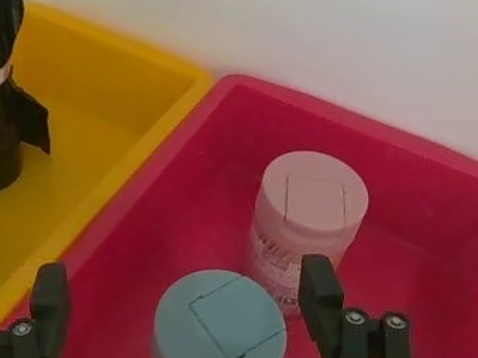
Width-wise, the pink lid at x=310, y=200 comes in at 1.9in.
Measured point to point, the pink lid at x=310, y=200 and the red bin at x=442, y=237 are 4.5in apart.
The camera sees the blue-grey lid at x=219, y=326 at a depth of 8.0in.
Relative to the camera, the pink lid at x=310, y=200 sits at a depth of 10.0in.
